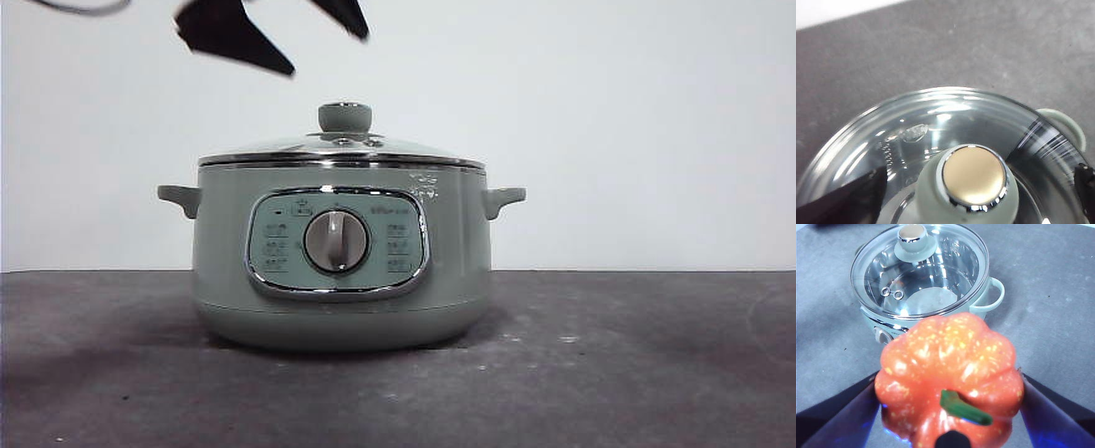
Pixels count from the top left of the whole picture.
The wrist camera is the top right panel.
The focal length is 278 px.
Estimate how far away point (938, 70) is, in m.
0.50
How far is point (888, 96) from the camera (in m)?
0.45
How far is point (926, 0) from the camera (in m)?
0.63
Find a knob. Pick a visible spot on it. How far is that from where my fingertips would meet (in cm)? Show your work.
Where the fingertips would meet: pixel (982, 173), depth ≈ 13.3 cm
Knob: pixel (968, 199), depth ≈ 17.2 cm
Ahead = object depth - fingertip depth = 17.2 - 13.3 = 3.9 cm
Right of the fingertips ≈ -0.8 cm
Down from the fingertips ≈ 2.4 cm
Distance = √(ahead² + right² + down²) = √(3.9² + (-0.8)² + 2.4²) = 4.6 cm
